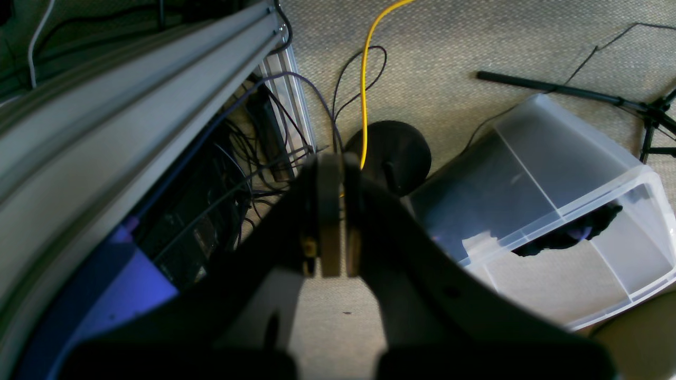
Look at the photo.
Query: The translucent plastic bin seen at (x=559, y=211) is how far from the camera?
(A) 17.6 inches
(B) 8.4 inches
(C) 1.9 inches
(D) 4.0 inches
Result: A
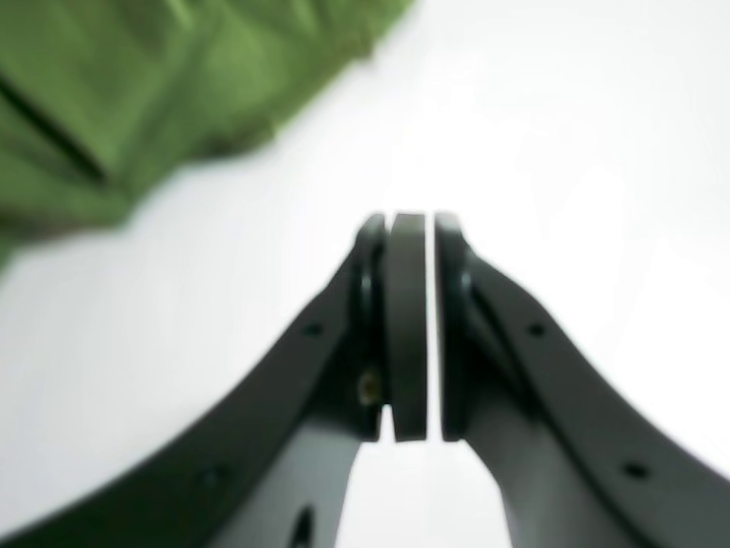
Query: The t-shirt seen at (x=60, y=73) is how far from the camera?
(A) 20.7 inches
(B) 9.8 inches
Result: B
